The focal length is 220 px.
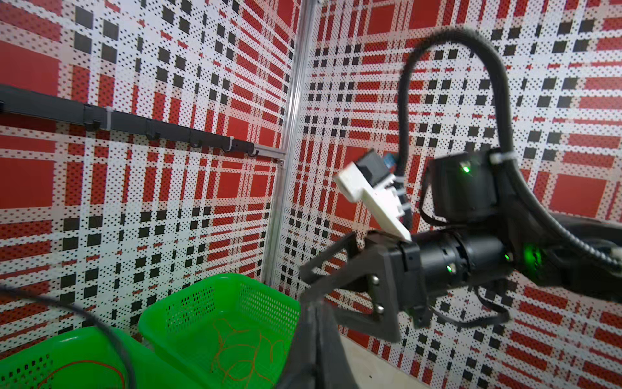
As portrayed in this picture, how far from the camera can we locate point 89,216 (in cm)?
39.6

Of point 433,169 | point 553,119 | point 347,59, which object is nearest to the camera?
point 433,169

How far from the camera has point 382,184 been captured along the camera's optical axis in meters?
0.21

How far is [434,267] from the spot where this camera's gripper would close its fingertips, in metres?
0.14

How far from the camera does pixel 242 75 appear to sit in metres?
0.58

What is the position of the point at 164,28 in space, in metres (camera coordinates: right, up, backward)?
(-0.289, 0.293, -0.416)

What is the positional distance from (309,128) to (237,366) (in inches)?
25.04

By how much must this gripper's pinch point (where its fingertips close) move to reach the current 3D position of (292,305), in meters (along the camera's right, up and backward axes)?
(-0.058, -0.221, -0.466)

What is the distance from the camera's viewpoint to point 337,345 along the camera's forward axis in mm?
70

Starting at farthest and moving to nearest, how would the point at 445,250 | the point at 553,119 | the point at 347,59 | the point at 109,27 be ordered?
the point at 347,59 → the point at 553,119 → the point at 109,27 → the point at 445,250

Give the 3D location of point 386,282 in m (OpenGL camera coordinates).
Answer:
(0.053, -0.063, -0.164)

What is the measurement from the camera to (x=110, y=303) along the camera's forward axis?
46.0 cm

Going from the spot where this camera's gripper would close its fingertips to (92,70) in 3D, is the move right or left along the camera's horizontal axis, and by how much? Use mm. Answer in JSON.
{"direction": "left", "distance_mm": 358}

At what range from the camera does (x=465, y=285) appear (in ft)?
0.65

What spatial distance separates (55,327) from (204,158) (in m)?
0.40

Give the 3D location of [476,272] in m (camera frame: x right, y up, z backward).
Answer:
(0.143, -0.067, -0.195)

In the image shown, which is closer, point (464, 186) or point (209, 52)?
point (464, 186)

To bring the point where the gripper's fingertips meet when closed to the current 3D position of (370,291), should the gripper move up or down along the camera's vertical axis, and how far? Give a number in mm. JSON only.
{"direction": "down", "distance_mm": 25}

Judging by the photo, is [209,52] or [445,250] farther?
[209,52]

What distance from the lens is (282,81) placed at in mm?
715

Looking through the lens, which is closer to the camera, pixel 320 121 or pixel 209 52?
pixel 209 52

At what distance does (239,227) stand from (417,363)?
0.63 metres

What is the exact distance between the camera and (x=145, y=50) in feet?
1.31

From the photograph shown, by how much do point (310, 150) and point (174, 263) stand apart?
1.628ft

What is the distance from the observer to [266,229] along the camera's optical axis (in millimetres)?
806

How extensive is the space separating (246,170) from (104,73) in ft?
1.17

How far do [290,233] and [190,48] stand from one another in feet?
1.86
